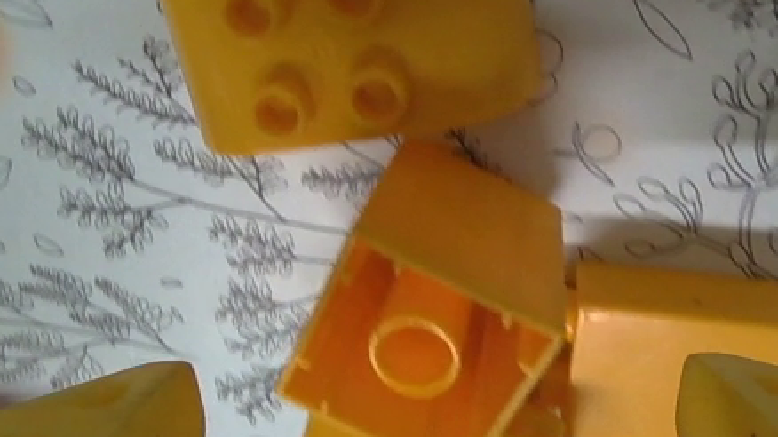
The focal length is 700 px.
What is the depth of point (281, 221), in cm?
14.1
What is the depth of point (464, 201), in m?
0.111
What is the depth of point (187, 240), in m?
0.147
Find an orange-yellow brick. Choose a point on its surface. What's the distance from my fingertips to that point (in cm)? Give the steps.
Where the fingertips would meet: pixel (440, 389), depth ≈ 9.3 cm
Orange-yellow brick: pixel (396, 29), depth ≈ 10.4 cm
Forward = object depth - fingertip depth = 10.4 - 9.3 = 1.1 cm
Right of the fingertips ≈ -0.6 cm
Down from the fingertips ≈ -5.0 cm
Straight-line distance = sqrt(forward^2 + right^2 + down^2) = sqrt(1.1^2 + (-0.6)^2 + (-5.0)^2) = 5.2 cm
